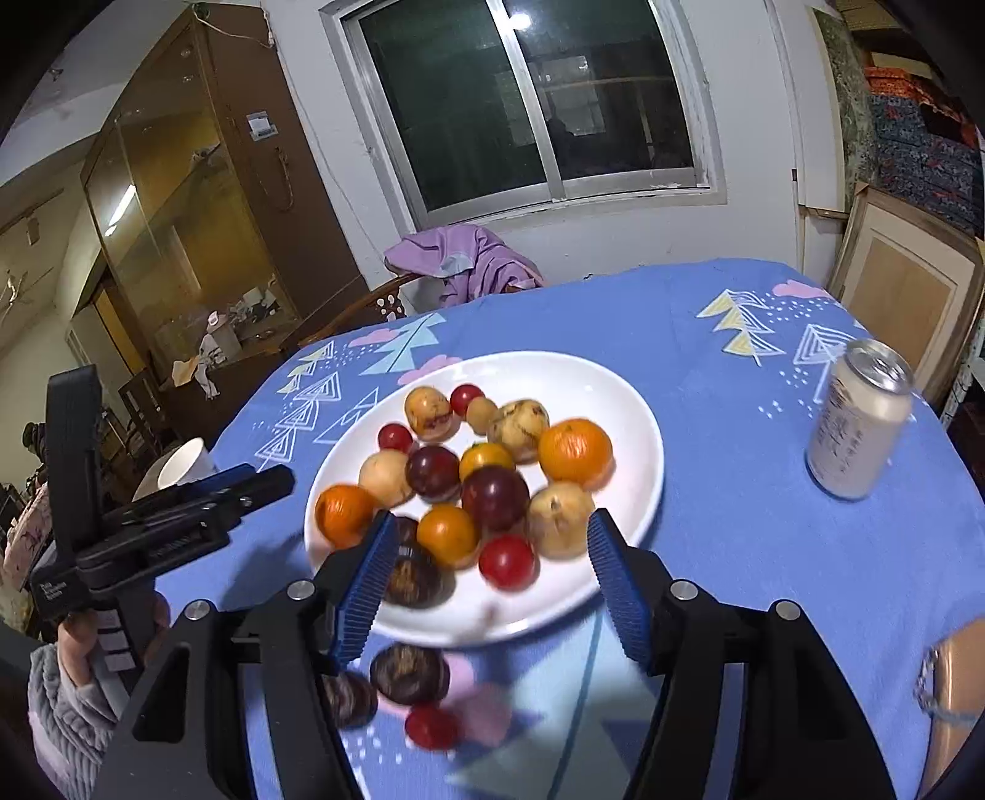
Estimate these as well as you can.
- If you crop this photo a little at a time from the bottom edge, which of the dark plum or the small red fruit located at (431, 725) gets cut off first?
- The small red fruit
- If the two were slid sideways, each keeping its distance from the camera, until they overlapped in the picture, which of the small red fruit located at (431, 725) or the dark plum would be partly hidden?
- The dark plum
